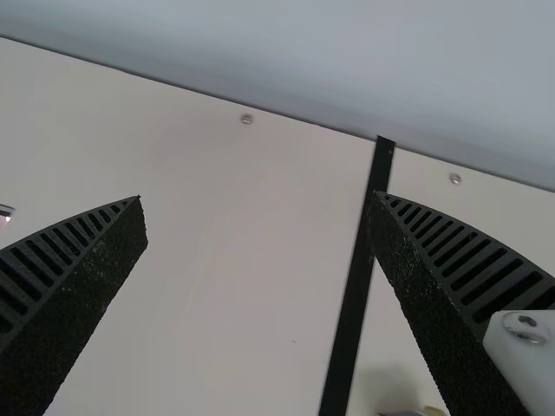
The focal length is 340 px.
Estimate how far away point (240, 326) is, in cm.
32.4
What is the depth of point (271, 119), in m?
0.417
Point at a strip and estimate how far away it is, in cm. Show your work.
Location: (356, 278)
Edge pixels: (348, 275), (370, 279)
Size in pixels = sqrt((370 - 348)^2 + (279 - 275)^2) = 22 px
Actual size: about 2.3 cm
Depth = focal length * actual size / size in pixels = 340 * 2.3 / 22 = 35.5 cm
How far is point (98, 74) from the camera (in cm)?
42.3
